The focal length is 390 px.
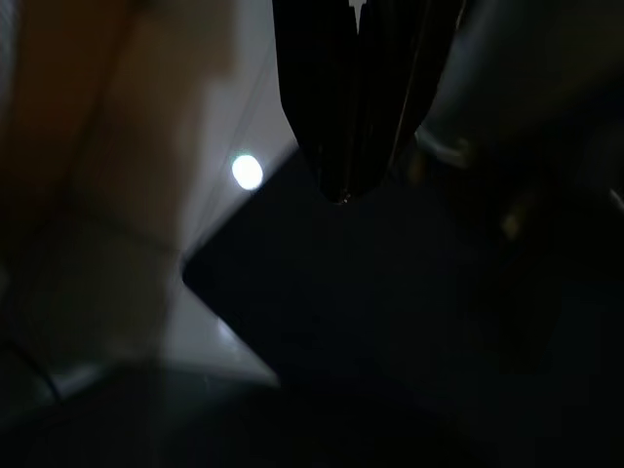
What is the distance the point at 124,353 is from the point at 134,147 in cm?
40.3

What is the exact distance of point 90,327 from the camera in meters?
0.779

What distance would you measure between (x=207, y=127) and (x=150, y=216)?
8.04 inches

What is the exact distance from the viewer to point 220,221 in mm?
687

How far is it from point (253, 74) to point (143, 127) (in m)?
0.247

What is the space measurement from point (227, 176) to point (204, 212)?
7.7cm

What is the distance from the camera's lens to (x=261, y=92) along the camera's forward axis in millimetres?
678

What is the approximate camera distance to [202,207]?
70.2cm

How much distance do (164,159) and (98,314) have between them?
341 millimetres

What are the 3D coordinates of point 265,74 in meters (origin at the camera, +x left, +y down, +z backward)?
(0.085, -0.289, -0.674)

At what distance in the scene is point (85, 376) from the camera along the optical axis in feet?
2.522

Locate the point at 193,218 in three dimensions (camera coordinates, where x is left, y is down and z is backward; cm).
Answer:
(22.0, -3.8, -70.6)

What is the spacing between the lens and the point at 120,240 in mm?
763

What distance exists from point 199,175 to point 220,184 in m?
0.047

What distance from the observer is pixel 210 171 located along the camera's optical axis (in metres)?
0.699

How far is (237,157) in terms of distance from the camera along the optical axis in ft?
2.253

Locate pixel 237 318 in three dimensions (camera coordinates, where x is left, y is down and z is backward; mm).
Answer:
(132, 135, -665)

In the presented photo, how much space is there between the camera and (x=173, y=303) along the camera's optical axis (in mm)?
711
